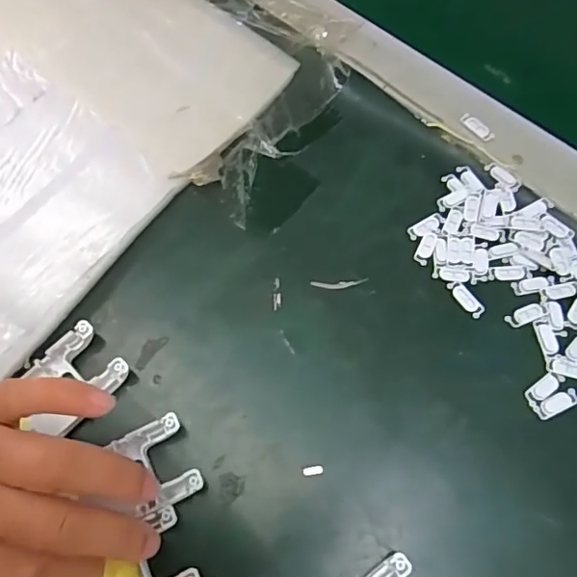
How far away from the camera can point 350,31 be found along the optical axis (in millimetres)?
371

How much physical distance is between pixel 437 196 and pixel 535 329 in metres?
0.095

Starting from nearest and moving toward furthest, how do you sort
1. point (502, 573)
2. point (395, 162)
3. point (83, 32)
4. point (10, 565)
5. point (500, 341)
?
point (10, 565), point (502, 573), point (500, 341), point (395, 162), point (83, 32)

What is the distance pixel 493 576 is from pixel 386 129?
0.250 m

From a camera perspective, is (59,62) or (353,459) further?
(59,62)

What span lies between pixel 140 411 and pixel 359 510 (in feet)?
0.403

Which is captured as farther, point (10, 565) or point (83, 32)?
point (83, 32)

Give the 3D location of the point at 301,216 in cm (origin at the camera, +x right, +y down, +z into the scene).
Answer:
(0.8, -4.3, 32.5)

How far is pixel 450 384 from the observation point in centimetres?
28.2

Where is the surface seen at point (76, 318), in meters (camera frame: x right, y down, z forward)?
(-0.113, 0.016, 0.290)

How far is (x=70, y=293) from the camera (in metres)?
0.293

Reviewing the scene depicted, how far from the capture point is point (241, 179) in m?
0.338

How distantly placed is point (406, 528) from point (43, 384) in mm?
174

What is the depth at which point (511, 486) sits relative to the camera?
0.263 metres

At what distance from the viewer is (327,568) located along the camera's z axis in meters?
0.250

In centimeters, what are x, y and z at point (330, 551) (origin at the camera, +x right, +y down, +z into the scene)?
(2.0, 12.2, 25.3)

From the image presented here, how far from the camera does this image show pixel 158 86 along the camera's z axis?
0.351m

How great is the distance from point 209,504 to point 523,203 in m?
0.241

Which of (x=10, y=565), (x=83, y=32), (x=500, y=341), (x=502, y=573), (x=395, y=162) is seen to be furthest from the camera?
(x=83, y=32)

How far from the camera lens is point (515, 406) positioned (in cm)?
27.8

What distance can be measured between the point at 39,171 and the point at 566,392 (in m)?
0.323

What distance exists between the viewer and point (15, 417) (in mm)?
221

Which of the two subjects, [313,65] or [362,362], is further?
[313,65]
